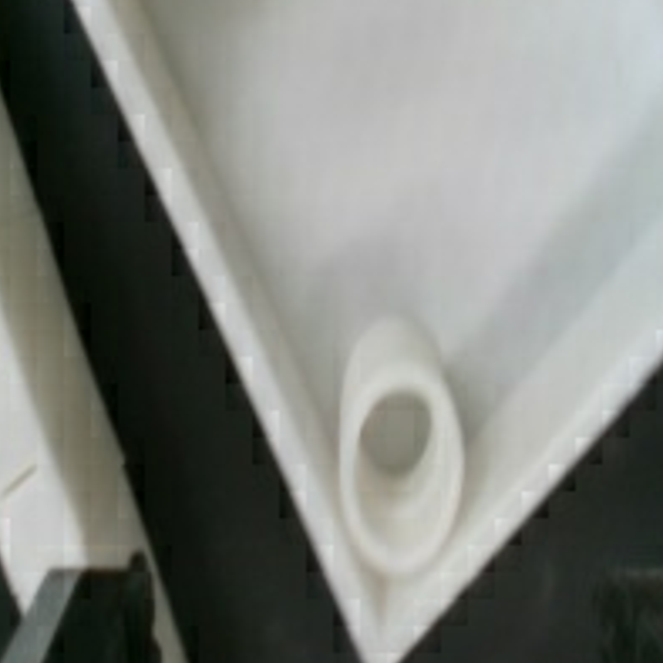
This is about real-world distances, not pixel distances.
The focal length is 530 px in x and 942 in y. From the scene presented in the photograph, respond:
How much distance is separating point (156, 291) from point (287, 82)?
5.3 cm

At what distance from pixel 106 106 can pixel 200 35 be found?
0.097 ft

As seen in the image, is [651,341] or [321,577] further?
[321,577]

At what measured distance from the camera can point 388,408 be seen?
0.16 meters

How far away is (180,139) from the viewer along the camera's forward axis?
5.59 inches

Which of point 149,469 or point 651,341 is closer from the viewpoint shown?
point 651,341

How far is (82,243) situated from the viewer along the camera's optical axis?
159mm

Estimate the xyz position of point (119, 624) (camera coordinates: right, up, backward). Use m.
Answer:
(-0.029, -0.023, -0.075)

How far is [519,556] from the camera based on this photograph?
0.17 meters

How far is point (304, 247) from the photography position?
15.8 centimetres

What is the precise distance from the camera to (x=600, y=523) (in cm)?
17.1

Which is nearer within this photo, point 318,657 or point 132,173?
point 132,173

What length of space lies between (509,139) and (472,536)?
0.07m

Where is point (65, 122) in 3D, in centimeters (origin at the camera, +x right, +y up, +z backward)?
(-7.6, 3.4, -15.4)

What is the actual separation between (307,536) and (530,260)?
0.276 ft

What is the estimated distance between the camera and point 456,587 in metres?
0.14

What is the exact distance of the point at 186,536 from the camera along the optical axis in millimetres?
172

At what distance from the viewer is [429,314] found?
0.16 meters

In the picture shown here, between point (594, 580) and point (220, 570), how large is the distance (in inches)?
4.79

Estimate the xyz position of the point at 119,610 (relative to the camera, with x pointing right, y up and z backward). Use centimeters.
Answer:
(-3.0, -2.2, -7.5)

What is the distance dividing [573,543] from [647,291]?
0.166 ft
